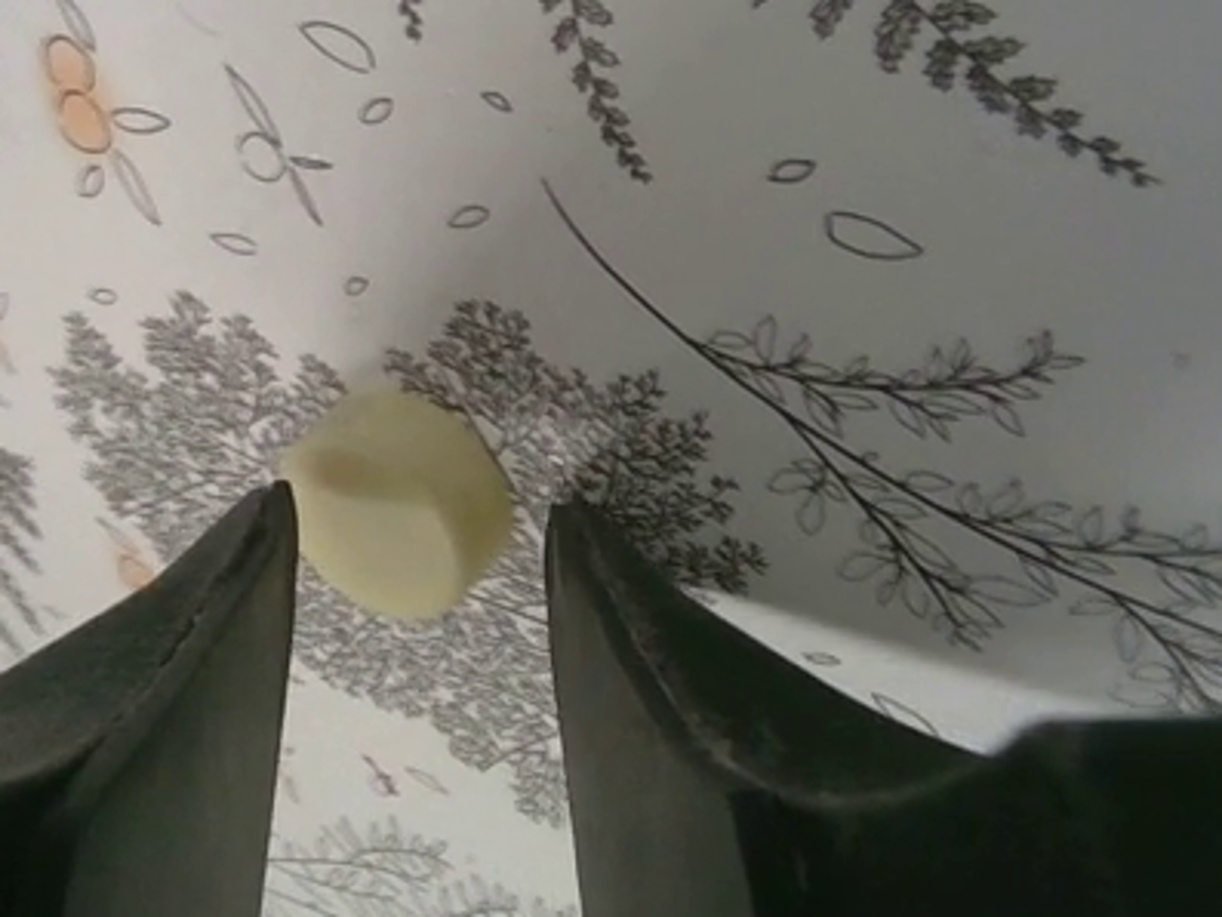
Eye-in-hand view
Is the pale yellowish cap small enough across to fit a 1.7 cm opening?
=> No
